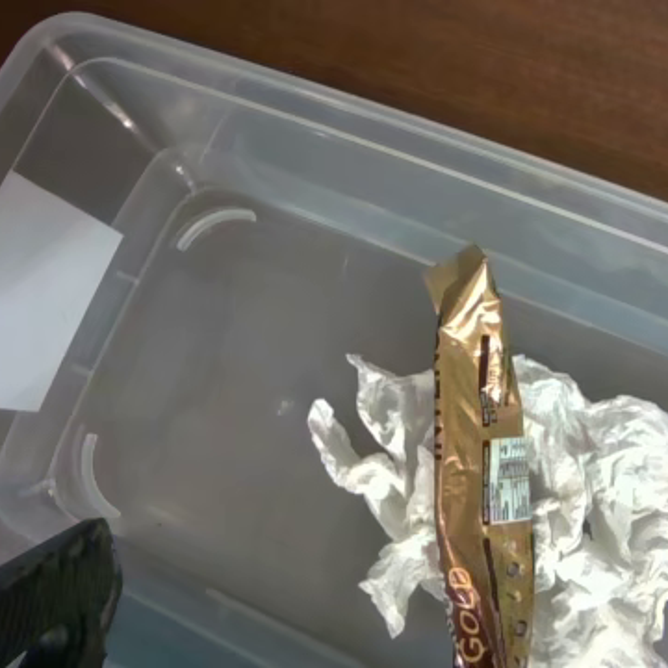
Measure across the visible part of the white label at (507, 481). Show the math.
Physical size ≈ 2.9 cm
Edges: (504, 438), (510, 521)
Apparent size = √((510 - 504)² + (521 - 438)²) = 83 px
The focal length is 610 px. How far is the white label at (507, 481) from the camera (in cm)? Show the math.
Depth = focal length · physical size / apparent size = 610 · 2.9 / 83 = 21.3 cm
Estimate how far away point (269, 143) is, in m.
0.231
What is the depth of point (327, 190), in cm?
26.6
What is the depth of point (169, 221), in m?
0.281
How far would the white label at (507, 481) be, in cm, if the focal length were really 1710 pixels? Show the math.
Depth = focal length · physical size / apparent size = 1710 · 2.9 / 83 = 59.7 cm
